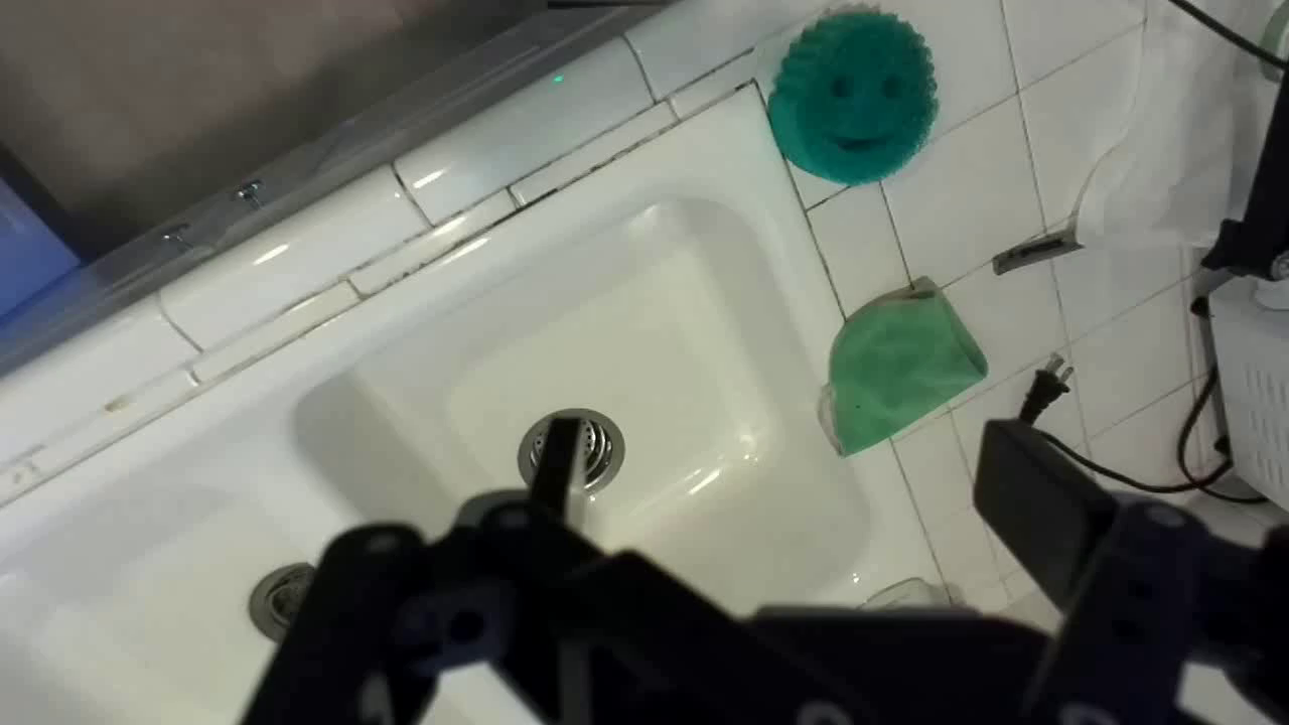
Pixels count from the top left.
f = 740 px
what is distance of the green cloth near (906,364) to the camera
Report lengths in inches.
About 22.0 in
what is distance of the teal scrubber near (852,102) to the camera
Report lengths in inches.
About 17.2 in
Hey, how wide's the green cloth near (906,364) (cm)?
About 11.4 cm
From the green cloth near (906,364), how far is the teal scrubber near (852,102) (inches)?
About 8.3 in
